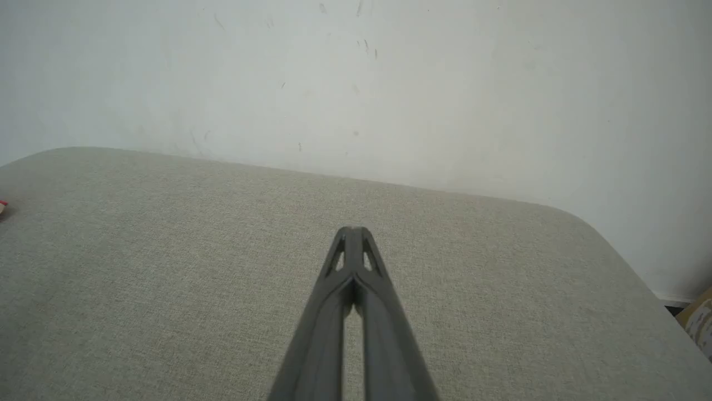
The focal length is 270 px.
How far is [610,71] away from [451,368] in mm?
532

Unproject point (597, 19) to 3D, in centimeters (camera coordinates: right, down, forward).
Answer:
(37.2, -27.3, 39.8)

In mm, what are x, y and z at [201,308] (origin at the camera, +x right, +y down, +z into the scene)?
(-135, 97, 242)

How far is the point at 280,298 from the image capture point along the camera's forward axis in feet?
0.84

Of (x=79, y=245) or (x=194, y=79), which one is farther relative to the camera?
(x=194, y=79)

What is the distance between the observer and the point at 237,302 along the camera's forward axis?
9.77 inches

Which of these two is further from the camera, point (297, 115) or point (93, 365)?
point (297, 115)

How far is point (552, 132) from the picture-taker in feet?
1.65

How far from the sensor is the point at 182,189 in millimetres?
396

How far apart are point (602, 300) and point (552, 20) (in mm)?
407

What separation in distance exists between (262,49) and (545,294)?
0.58 m

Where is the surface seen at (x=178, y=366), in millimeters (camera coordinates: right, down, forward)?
(-135, 129, 207)

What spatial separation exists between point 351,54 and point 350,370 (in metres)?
0.48

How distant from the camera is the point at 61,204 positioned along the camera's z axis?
0.35 meters

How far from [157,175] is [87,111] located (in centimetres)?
45.6

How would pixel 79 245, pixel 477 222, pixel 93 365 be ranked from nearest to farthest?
pixel 93 365 → pixel 79 245 → pixel 477 222

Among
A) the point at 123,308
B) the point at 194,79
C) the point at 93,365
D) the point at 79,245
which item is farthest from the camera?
the point at 194,79

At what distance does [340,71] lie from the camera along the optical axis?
509mm

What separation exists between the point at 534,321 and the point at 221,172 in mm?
476

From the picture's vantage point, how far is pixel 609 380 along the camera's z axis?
22.3 centimetres

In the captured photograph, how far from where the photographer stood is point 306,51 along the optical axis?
500 mm

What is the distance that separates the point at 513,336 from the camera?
24.7 cm

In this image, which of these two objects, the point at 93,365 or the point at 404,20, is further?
the point at 404,20
